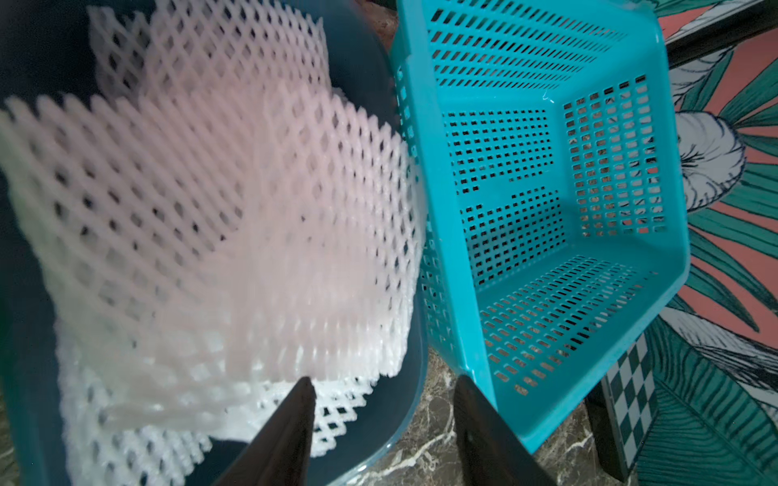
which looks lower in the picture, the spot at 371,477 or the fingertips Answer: The spot at 371,477 is lower in the picture.
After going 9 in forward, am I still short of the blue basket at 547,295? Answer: nope
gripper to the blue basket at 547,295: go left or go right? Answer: Horizontally, the blue basket at 547,295 is offset from the gripper to the right.
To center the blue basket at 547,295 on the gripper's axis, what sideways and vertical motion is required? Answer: The alignment correction needed for the blue basket at 547,295 in the gripper's own frame is 6.6 in to the right and 3.4 in down.
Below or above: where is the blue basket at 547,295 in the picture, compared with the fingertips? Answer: In the picture, the blue basket at 547,295 is above the fingertips.
